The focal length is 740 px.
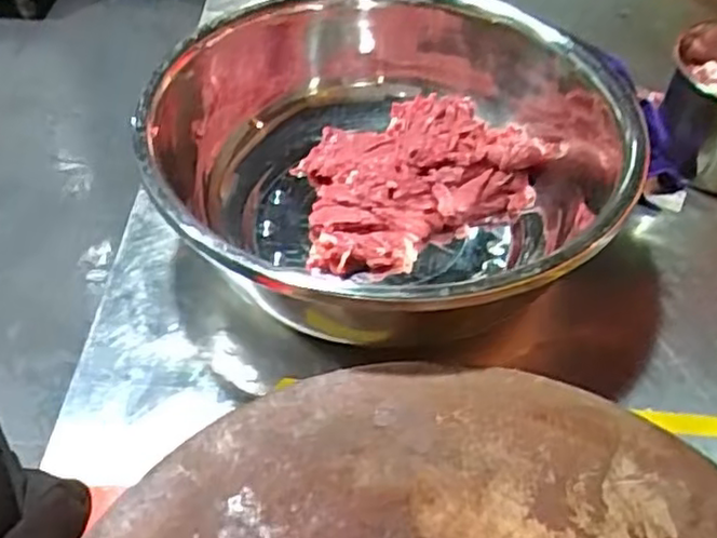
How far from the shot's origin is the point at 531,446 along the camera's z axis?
44.4 cm

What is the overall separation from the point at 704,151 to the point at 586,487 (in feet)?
1.372

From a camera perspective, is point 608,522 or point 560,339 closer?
point 608,522

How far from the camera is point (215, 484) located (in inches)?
16.77

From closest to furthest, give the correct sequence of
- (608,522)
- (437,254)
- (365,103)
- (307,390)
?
(608,522), (307,390), (437,254), (365,103)

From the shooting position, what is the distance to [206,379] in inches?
22.54

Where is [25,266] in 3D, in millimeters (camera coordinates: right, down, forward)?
(-792, -6, 1752)

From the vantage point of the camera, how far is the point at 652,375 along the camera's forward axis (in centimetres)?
56.5

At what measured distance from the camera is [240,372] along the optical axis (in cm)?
58.0

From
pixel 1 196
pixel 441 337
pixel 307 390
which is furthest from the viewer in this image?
pixel 1 196

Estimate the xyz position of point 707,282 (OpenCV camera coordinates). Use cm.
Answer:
(30.4, 1.2, 64.1)

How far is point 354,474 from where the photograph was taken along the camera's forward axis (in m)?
0.431

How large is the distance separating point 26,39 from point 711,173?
2064 millimetres

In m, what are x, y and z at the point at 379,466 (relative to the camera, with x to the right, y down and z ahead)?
(0.012, 0.116, 0.435)

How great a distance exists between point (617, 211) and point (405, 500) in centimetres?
24.6

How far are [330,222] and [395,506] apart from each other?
29.5cm

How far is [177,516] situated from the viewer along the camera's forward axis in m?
0.414

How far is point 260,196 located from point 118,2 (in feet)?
6.422

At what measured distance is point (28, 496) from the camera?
30.9 centimetres

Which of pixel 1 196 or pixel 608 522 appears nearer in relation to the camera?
pixel 608 522

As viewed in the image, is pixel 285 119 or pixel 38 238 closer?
pixel 285 119

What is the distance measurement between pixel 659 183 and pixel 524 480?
394mm

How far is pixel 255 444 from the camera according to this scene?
44.2 cm
